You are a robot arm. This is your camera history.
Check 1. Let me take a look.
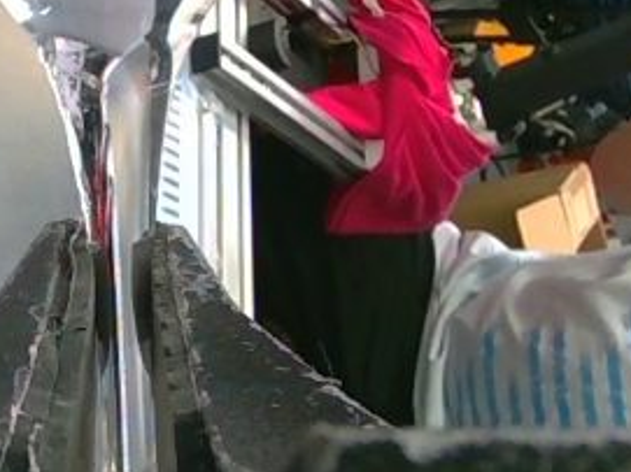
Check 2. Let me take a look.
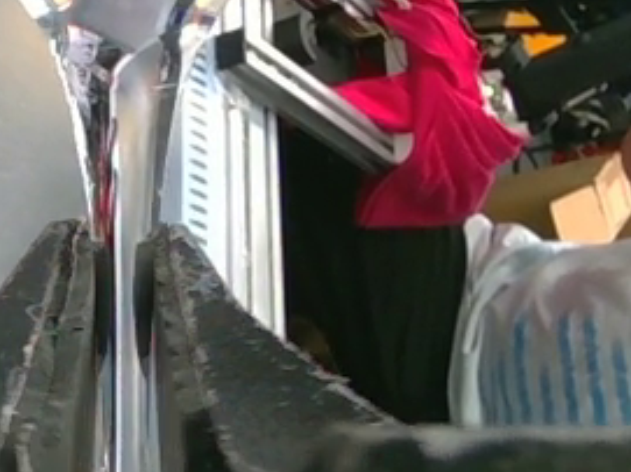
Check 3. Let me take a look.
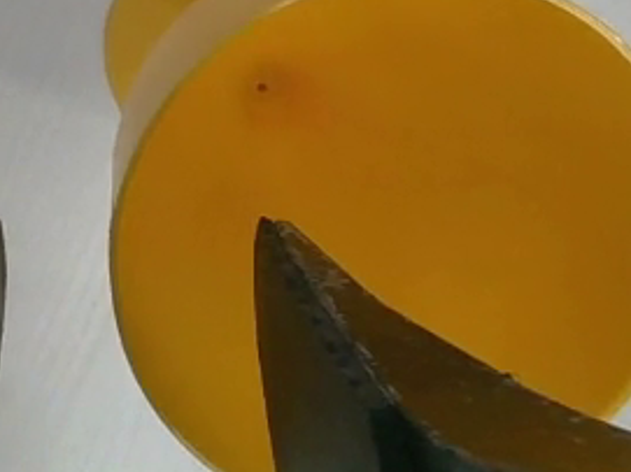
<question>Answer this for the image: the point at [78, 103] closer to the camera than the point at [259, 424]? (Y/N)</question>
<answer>N</answer>
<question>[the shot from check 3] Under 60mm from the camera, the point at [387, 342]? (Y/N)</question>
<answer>N</answer>
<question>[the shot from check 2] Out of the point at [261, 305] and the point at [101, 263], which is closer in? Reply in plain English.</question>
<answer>The point at [101, 263] is the nearer one.</answer>
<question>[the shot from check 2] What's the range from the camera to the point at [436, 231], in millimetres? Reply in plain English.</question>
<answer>1115mm or so.</answer>
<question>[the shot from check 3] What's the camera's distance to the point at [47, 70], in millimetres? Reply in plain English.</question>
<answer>Roughly 295mm.</answer>
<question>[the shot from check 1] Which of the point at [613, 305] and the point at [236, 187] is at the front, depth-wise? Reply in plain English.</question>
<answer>Looks like the point at [236, 187].</answer>
